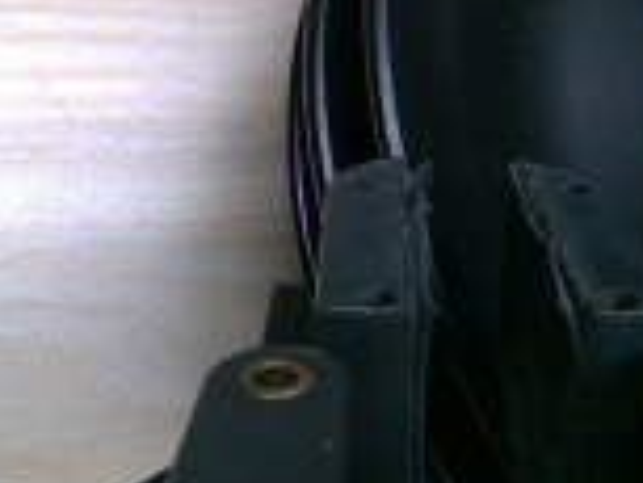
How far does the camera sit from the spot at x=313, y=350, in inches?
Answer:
~3.0 in.
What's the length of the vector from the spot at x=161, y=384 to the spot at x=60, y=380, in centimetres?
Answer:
~1.5 cm.
